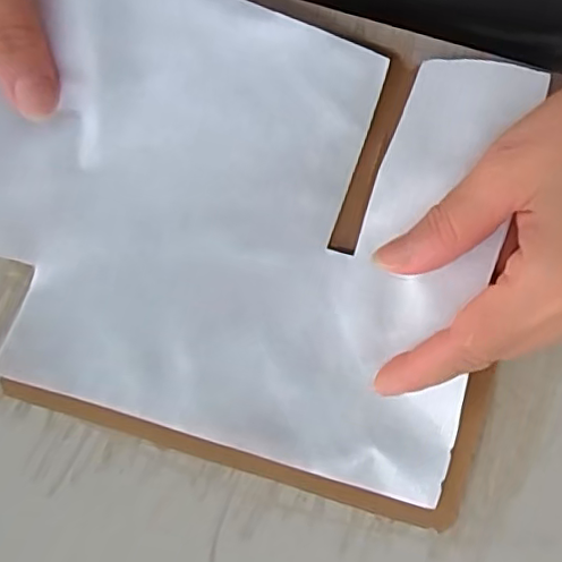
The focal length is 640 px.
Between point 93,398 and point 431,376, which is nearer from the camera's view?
point 431,376

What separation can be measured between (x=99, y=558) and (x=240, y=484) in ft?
0.19

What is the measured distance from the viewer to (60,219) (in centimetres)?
28.6

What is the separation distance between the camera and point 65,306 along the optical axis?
28.9cm

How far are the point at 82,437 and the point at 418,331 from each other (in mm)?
142

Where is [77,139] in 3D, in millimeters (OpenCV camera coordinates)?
(-81, -60, 282)

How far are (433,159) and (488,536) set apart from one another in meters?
0.15

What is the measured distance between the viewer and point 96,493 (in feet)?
0.93

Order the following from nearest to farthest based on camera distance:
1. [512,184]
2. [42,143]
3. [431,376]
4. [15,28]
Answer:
1. [512,184]
2. [431,376]
3. [15,28]
4. [42,143]

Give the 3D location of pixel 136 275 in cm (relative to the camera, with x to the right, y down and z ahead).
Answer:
(-5.8, -0.4, 29.0)

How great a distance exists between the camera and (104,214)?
288 millimetres

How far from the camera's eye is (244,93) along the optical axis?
0.28m

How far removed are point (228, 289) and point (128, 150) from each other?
0.235ft

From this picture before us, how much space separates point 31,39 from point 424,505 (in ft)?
0.77

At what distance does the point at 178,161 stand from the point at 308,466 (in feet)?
0.45

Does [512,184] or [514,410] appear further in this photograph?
[514,410]

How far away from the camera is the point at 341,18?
0.983 feet

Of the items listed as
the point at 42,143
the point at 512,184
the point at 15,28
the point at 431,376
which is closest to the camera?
the point at 512,184

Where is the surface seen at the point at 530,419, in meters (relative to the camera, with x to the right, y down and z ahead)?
(0.102, 0.056, 0.256)

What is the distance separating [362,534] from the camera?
261 millimetres

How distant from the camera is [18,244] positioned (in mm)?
284

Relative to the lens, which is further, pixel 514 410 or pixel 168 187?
pixel 168 187

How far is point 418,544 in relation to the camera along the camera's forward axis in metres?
0.26
